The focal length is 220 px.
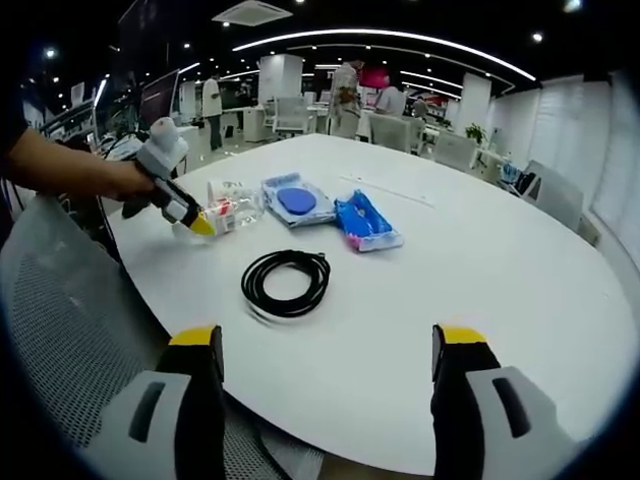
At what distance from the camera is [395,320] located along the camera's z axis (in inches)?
9.70

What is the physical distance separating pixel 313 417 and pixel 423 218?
457 mm

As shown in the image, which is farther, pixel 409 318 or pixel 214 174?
pixel 214 174

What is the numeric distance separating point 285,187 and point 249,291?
0.314 m

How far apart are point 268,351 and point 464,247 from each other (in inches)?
16.28

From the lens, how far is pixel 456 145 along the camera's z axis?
186.1 centimetres

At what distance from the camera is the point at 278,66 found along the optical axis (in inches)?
173.03

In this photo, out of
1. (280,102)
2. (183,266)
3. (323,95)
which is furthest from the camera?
(323,95)

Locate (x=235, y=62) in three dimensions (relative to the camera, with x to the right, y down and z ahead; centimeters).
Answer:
(-252.0, -516.0, 431.2)

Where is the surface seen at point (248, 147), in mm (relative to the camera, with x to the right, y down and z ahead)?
(-1358, -1737, 3659)

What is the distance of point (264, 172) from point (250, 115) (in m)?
4.058

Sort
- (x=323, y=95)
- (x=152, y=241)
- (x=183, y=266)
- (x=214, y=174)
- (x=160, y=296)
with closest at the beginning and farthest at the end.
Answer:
(x=160, y=296) → (x=183, y=266) → (x=152, y=241) → (x=214, y=174) → (x=323, y=95)

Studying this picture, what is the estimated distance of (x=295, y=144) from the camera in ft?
3.113

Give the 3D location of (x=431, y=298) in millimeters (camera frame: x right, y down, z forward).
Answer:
(162, 86, 275)

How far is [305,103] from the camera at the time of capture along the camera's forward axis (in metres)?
2.673

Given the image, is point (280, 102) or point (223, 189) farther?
point (280, 102)

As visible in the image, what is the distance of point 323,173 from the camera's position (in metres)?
0.640

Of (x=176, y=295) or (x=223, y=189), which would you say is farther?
(x=223, y=189)

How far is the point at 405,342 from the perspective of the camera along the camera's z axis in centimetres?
22.1

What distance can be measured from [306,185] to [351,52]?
251.77 inches

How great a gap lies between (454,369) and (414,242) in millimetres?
346

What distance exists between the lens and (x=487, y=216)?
1.707 feet

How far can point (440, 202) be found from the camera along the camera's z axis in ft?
1.791
